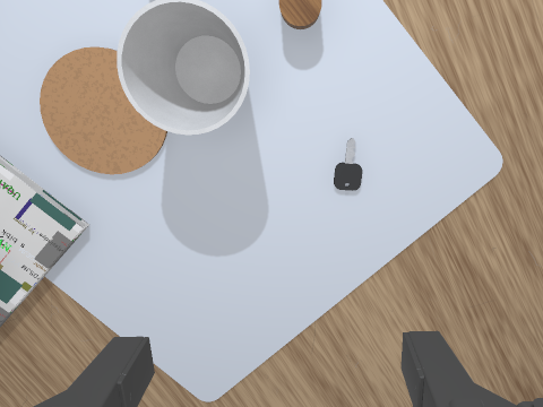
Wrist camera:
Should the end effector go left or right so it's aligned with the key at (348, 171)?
right

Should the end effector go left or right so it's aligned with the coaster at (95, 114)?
left

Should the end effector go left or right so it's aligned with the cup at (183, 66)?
left

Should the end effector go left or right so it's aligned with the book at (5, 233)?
left

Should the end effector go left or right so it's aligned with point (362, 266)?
right

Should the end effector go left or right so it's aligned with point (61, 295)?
left

